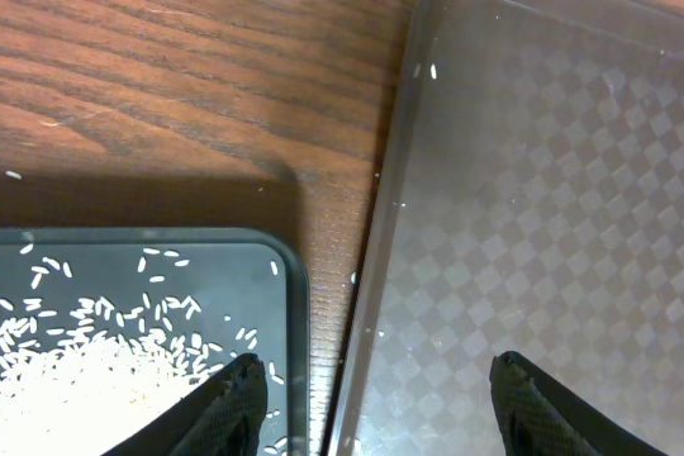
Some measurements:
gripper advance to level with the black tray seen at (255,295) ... 94 mm
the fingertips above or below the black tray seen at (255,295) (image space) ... below
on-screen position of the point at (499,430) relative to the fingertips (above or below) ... below
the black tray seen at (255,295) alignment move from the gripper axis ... left: 58 mm, then down: 45 mm
